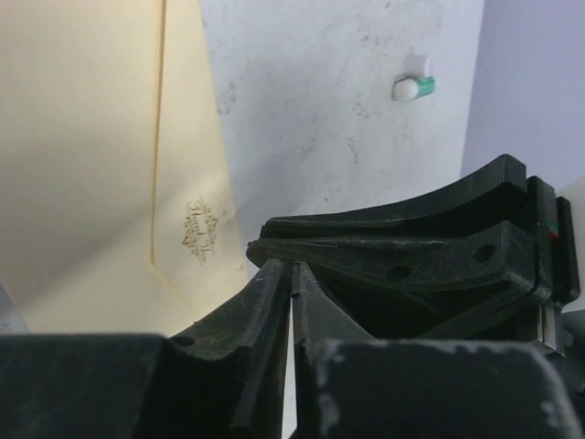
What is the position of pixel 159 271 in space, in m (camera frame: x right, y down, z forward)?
(-0.064, 0.025, 0.191)

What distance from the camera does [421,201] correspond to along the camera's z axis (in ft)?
0.561

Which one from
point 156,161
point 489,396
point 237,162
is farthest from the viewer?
point 237,162

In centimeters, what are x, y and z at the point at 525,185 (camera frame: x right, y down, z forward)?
(8.7, -1.3, 14.4)

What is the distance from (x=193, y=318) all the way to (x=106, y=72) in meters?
0.129

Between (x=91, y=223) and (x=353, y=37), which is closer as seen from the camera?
(x=91, y=223)

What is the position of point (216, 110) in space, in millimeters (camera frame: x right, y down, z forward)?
(-37, -54, 195)

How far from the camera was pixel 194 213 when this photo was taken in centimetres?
20.0

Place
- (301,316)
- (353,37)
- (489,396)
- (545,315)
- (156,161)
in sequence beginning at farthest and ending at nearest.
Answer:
(353,37)
(156,161)
(545,315)
(301,316)
(489,396)

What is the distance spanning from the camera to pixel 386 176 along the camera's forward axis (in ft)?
1.283

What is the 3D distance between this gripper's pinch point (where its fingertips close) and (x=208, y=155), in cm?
8.1

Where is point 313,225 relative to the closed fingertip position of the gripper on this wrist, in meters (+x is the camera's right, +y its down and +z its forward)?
(0.012, -0.016, 0.038)

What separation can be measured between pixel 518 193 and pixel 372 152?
0.215 metres

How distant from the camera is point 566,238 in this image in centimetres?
13.3

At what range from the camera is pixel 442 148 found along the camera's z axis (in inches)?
20.87

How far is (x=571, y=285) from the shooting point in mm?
119

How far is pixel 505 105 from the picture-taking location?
0.614 meters

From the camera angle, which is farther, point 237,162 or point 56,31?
point 237,162

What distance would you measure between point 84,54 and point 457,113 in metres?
0.513

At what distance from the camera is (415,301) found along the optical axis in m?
0.148

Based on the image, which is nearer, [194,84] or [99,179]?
[99,179]

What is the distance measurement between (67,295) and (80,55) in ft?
0.296

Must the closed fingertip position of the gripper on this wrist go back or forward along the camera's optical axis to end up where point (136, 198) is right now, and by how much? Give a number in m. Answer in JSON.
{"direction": "forward", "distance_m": 0.022}

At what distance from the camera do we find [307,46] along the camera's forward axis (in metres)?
0.242

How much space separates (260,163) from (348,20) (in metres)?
0.126

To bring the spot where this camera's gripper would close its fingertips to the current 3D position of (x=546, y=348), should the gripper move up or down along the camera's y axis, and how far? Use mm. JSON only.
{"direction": "down", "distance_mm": 19}

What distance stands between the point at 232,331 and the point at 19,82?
11.0 cm
